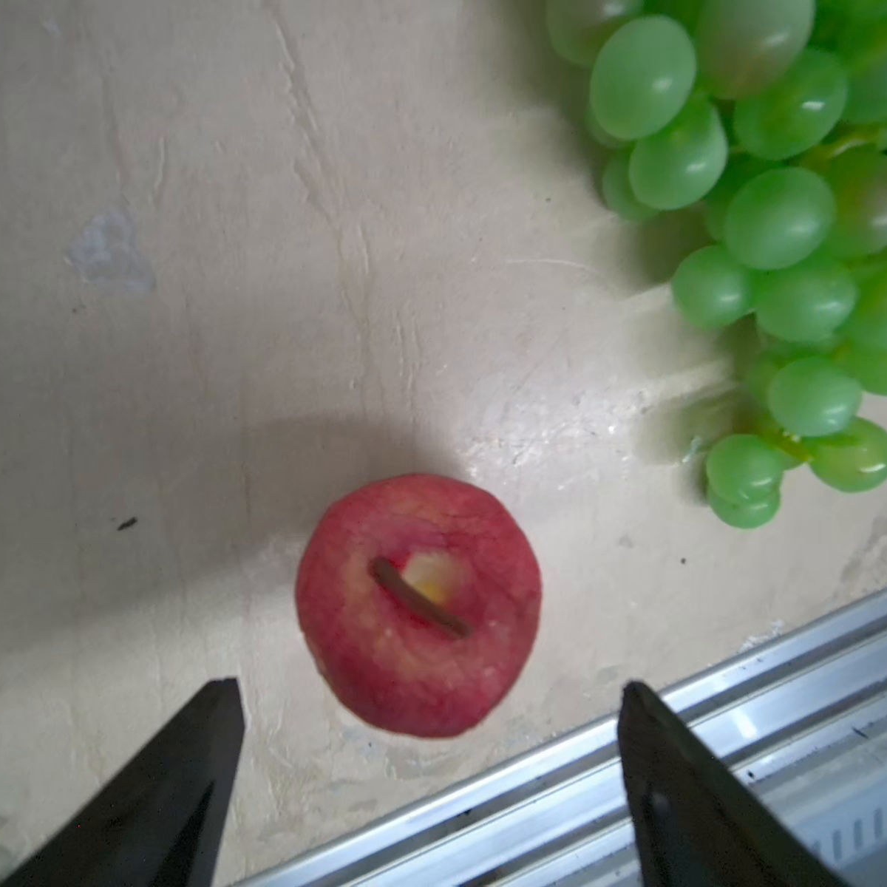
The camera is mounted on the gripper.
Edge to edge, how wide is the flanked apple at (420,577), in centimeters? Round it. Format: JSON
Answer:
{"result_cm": 5}
